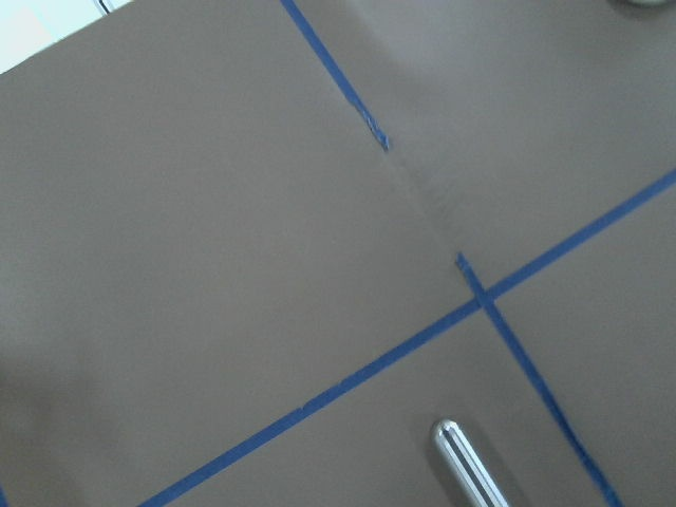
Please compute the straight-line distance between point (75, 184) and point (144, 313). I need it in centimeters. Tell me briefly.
The vector from point (75, 184) to point (144, 313) has a length of 13.1 cm.

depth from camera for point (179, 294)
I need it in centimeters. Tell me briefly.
Relative to the camera, point (179, 294) sits at a depth of 40.5 cm.

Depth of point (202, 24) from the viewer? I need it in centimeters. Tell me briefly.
The z-distance from the camera to point (202, 24) is 45.4 cm.

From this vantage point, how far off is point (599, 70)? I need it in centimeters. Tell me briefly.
Along the camera's viewing axis, point (599, 70) is 43.5 cm out.

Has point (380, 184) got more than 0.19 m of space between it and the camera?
yes

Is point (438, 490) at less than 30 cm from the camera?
no

